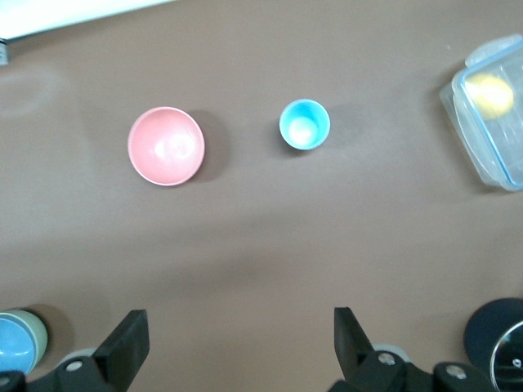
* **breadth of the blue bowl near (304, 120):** 8.3 cm.
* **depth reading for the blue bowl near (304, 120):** 56.1 cm.
